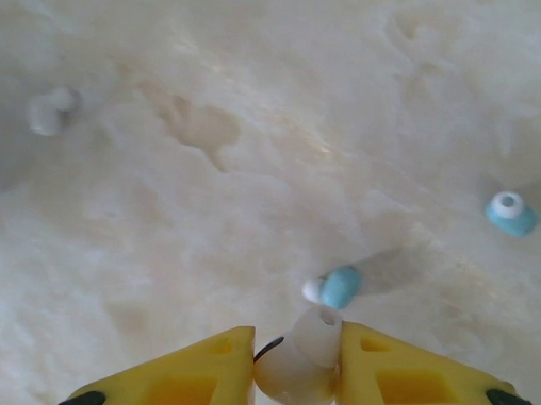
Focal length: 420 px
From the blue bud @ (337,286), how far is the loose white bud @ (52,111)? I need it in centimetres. 17.1 centimetres
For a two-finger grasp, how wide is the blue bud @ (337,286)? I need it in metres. 0.017 metres
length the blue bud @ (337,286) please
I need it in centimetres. 2.7 centimetres
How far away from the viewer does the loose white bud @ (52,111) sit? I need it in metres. 0.217 metres
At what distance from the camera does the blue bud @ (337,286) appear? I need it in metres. 0.198 metres
